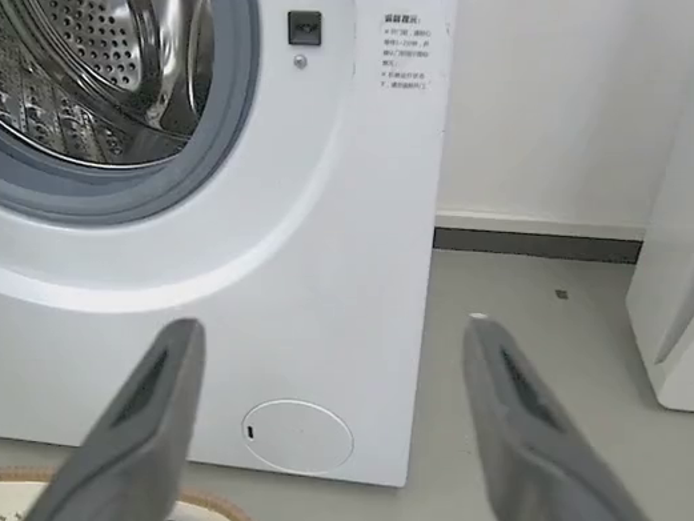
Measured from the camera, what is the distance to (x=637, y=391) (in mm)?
834

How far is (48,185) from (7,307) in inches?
5.07

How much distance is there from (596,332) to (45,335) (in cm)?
71.3

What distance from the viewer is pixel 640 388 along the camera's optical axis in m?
0.84

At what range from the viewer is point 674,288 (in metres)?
0.76

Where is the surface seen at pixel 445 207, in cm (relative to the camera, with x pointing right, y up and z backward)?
(15.3, 8.4, -104.9)

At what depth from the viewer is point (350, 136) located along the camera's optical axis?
459 millimetres

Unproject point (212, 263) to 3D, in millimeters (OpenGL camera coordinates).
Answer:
(-116, -2, -554)

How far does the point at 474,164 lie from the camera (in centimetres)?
100.3

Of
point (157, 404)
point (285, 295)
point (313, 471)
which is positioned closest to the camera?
point (157, 404)

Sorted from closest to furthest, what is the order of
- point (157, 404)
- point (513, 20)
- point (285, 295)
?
point (157, 404), point (285, 295), point (513, 20)

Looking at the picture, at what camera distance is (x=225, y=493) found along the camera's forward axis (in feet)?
2.26

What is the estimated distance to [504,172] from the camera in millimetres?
1000

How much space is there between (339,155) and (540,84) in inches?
21.82

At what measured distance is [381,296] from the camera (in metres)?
0.53

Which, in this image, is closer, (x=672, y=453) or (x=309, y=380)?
(x=309, y=380)

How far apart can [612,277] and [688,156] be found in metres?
0.32

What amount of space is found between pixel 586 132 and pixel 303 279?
593 millimetres

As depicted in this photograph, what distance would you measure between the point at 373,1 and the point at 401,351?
0.28 m

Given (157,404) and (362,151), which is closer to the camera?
(157,404)

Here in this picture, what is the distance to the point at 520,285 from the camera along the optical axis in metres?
1.02

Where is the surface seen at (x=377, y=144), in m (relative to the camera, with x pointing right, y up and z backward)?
(0.020, 0.080, -0.459)

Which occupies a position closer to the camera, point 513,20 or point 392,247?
point 392,247
